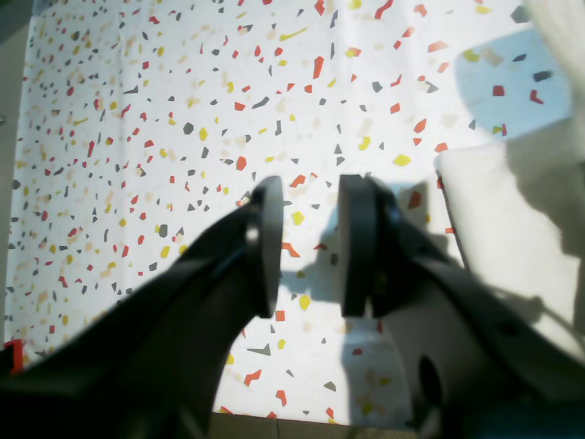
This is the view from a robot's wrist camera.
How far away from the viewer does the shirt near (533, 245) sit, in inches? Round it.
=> It's 7 in away.
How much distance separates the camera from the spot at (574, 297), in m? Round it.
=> Approximately 0.18 m.
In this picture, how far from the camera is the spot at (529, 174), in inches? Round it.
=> Looks like 8 in.
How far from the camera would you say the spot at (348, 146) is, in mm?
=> Depth: 264 mm.
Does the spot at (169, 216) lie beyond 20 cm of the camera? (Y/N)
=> Y.
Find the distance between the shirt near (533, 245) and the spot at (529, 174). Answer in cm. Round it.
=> Best guess: 4 cm.
